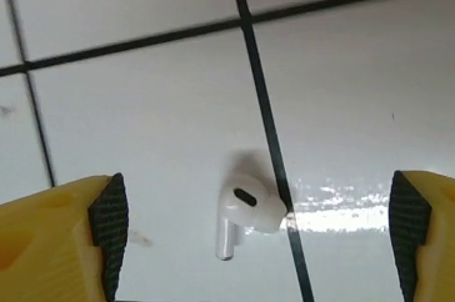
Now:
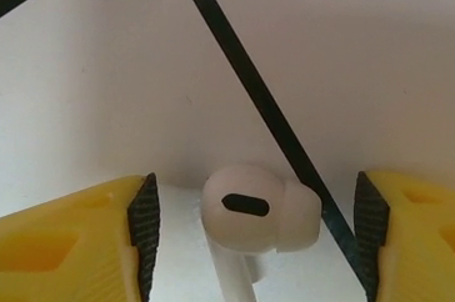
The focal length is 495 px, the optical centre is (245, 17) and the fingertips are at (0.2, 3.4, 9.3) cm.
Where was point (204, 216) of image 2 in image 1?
[221, 194]
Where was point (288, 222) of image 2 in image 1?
[264, 215]
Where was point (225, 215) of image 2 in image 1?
[232, 198]
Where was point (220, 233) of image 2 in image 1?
[226, 207]
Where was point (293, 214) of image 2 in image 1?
[268, 212]
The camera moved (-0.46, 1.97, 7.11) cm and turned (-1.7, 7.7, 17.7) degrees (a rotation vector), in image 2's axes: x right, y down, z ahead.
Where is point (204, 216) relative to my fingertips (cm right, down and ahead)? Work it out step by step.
Same point in image 1: (221, 194)
Lens distortion: small
Without the rotation = (221, 194) rotated by (1.7, -7.7, -17.7) degrees = (208, 188)
Parallax in y = 188 − 216 = -28 px
Pixels from centre = 188 − 17 = 171 px
Depth = (focal length × move down − pixels from centre × move ahead) ÷ parallax = (495 × 1.97 − 171 × 7.11) ÷ (-28) = (975.15 − 1215.81) ÷ (-28) = -240.66 ÷ (-28) = 8.6 cm
Right of the camera = (x − centre x) × depth ÷ focal length = (204 − 245) × 8.6 ÷ 495 = -0.7 cm
Down from the camera = (y − centre y) × depth ÷ focal length = (216 − 17) × 8.6 ÷ 495 = 3.5 cm
Offset = (right, down, depth) − fingertips = (-0.7, 3.5, 8.6) − (0.2, 3.4, 9.3) = (-0.9, 0.1, -0.7) cm
Is that point where the fingertips would close? yes
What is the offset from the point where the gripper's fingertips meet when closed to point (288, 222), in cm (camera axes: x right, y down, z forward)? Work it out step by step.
Same point in image 1: (264, 215)
Lens distortion: small
Without the rotation = (264, 215) rotated by (1.7, -7.7, -17.7) degrees = (255, 193)
Parallax in x = 255 − 288 = -33 px
Pixels from centre = 255 − 245 = 10 px
Depth = (focal length × move right − pixels from centre × move ahead) ÷ parallax = (495 × (-0.46) − 10 × 7.11) ÷ (-33) = (-227.7 − 71.1) ÷ (-33) = -298.8 ÷ (-33) = 9.1 cm
Right of the camera = (x − centre x) × depth ÷ focal length = (288 − 245) × 9.1 ÷ 495 = 0.8 cm
Down from the camera = (y − centre y) × depth ÷ focal length = (222 − 17) × 9.1 ÷ 495 = 3.8 cm
Offset = (right, down, depth) − fingertips = (0.8, 3.8, 9.1) − (0.2, 3.4, 9.3) = (0.6, 0.4, -0.2) cm
Is that point where the fingertips would close? yes
